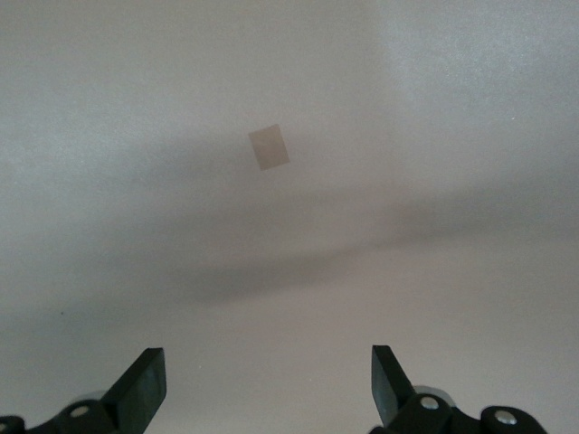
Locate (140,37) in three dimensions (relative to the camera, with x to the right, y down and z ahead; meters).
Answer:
(-0.110, -0.133, 0.251)

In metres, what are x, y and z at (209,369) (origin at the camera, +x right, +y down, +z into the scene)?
(-0.079, 0.142, 0.334)

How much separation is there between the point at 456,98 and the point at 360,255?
0.451 feet

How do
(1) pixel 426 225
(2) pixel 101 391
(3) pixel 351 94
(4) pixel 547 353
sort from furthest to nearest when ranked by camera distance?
(2) pixel 101 391, (4) pixel 547 353, (1) pixel 426 225, (3) pixel 351 94

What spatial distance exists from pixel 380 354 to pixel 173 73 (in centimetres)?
23.5

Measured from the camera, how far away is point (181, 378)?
340 mm

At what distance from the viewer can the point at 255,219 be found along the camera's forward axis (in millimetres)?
286

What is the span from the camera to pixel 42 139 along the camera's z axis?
278 mm

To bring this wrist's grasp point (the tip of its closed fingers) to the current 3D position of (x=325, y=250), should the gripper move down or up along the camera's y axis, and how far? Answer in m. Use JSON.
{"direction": "up", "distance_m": 0.038}

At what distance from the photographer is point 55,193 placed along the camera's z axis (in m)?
0.292

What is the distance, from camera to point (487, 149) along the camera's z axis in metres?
0.258

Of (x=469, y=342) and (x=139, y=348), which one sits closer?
(x=469, y=342)

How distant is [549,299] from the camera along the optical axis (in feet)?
0.948

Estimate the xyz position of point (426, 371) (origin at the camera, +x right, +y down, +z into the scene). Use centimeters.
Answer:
(12.2, 13.7, 31.8)

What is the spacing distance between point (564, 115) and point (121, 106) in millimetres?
325

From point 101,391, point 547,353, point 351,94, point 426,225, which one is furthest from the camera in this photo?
point 101,391

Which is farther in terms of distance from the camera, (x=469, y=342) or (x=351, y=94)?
(x=469, y=342)

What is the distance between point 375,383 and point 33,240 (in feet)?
1.026

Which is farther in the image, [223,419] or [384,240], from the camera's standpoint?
[223,419]

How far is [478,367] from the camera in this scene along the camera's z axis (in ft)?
1.027

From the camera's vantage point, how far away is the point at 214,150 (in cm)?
27.2

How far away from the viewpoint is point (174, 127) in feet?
0.881

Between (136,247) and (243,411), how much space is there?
0.194 meters

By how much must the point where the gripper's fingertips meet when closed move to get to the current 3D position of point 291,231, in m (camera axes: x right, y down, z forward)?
(0.010, -0.054, 0.123)

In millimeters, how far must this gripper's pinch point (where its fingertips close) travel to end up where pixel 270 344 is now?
166

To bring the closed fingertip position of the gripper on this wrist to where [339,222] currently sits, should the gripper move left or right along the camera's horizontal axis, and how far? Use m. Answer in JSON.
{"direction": "right", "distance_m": 0.048}

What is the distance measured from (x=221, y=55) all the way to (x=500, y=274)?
0.911 ft
